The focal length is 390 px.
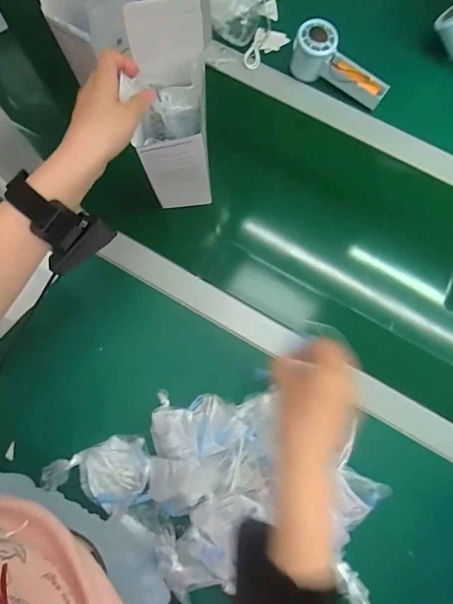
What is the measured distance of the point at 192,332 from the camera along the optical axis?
0.517 metres

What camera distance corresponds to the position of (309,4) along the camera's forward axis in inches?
25.03

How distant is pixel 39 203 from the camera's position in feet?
1.044

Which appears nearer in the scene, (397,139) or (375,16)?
(397,139)

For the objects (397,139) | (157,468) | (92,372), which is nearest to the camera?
(157,468)

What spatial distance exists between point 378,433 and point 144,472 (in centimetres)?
29.2

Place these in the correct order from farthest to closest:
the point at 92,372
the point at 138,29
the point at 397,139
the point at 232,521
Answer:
the point at 397,139, the point at 92,372, the point at 232,521, the point at 138,29

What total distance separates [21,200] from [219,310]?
11.30 inches

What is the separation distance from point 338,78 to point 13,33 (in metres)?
0.549

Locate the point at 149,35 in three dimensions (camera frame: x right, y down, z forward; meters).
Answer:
(-0.072, -0.247, 0.358)

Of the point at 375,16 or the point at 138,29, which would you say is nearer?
the point at 138,29

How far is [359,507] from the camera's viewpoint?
1.391ft

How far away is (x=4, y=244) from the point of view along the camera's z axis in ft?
1.034

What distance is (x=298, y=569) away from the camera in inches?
10.70

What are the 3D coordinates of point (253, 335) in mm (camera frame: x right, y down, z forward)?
(36, 45, 527)

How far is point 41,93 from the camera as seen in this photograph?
0.741 metres

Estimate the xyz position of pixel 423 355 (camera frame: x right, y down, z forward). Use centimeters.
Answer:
(44.5, 12.1, 87.3)

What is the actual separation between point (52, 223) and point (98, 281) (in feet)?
0.628

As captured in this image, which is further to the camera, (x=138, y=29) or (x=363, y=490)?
(x=363, y=490)

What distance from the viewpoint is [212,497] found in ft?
1.338

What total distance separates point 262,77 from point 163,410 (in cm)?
52.6

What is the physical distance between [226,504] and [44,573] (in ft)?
0.601

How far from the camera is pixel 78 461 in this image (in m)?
0.472
